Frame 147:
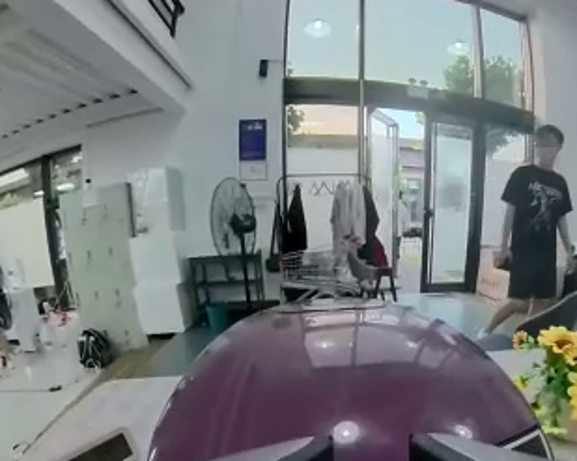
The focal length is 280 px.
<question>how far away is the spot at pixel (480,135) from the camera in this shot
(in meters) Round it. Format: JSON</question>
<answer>{"value_m": 3.4}</answer>
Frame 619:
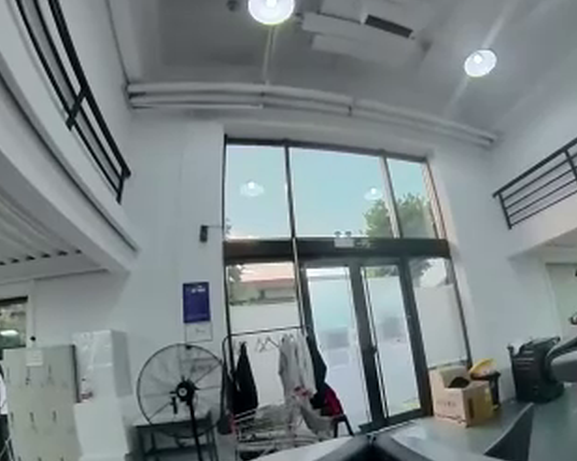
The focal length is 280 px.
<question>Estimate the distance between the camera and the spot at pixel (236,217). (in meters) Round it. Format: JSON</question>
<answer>{"value_m": 4.0}</answer>
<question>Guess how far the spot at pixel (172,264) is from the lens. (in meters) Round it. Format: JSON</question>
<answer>{"value_m": 3.4}</answer>
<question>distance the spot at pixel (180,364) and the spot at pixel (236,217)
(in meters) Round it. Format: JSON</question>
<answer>{"value_m": 2.0}</answer>
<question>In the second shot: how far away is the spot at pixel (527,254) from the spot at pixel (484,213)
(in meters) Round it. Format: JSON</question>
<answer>{"value_m": 1.2}</answer>
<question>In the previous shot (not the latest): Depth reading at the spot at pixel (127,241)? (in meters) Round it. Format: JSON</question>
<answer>{"value_m": 2.9}</answer>
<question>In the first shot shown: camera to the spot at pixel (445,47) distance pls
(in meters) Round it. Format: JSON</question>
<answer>{"value_m": 3.4}</answer>
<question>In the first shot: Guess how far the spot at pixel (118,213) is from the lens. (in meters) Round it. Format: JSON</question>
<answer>{"value_m": 2.9}</answer>
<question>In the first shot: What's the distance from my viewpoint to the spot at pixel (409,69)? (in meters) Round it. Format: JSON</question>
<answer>{"value_m": 3.4}</answer>
